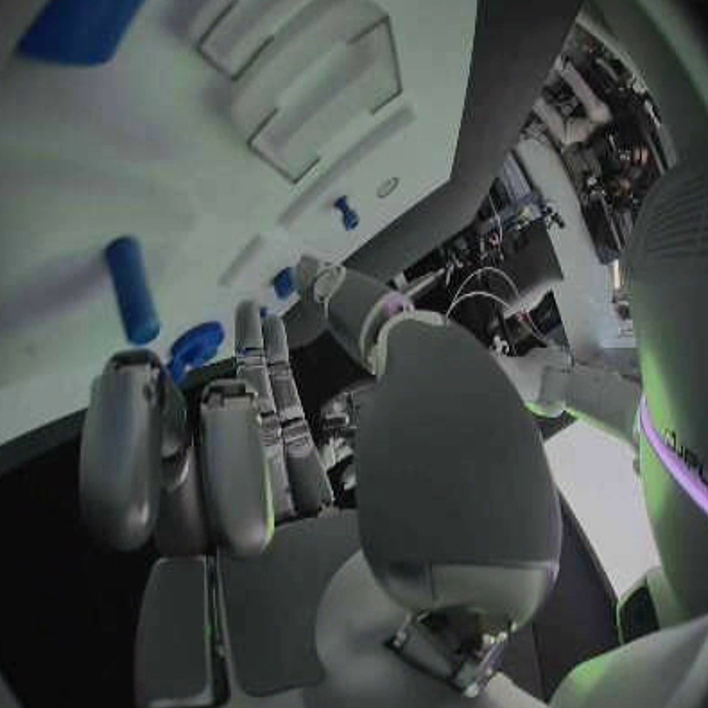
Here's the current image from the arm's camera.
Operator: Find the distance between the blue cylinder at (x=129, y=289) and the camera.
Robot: Roughly 7.0 cm.
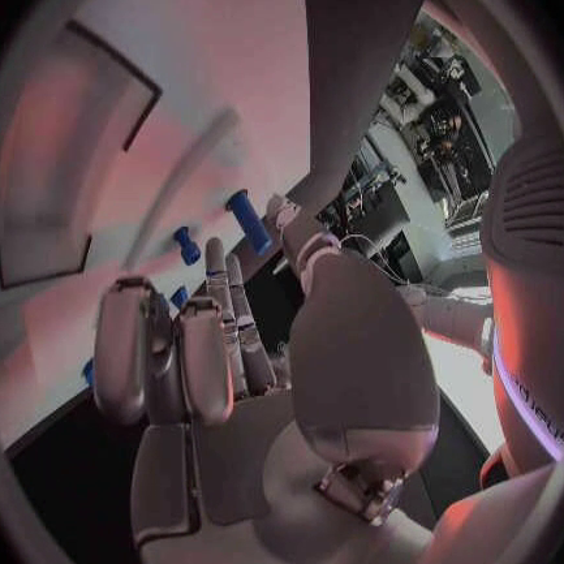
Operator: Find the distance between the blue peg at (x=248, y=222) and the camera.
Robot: Roughly 13.0 cm.
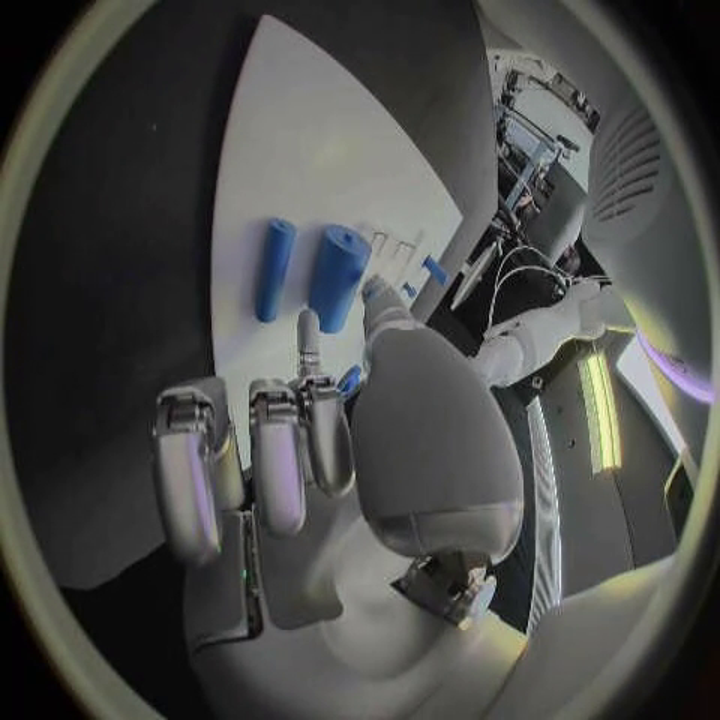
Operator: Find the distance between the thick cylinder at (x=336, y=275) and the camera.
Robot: Roughly 12.5 cm.
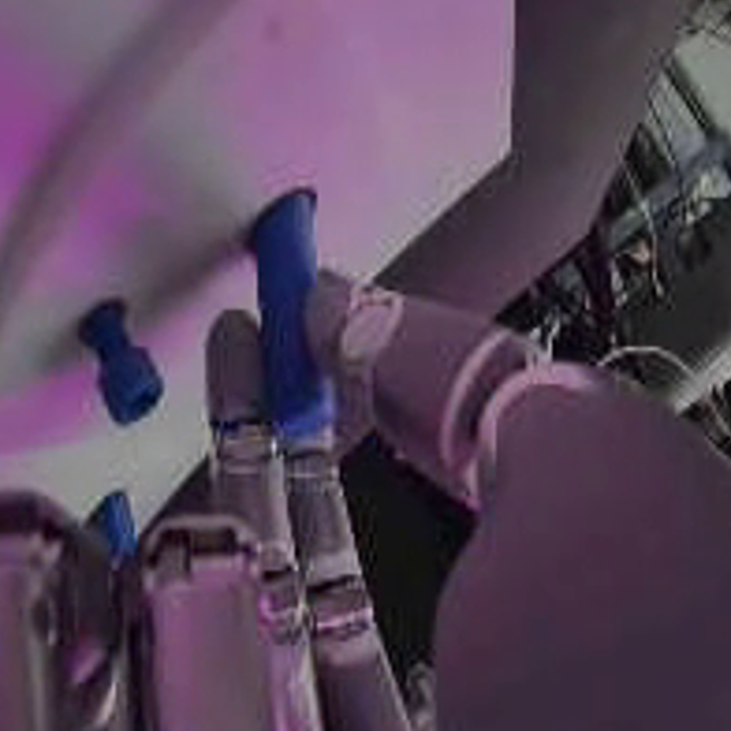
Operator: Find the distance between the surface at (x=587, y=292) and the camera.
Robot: Roughly 76.5 cm.
